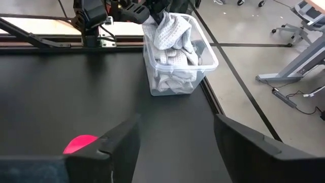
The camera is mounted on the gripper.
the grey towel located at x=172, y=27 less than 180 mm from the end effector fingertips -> no
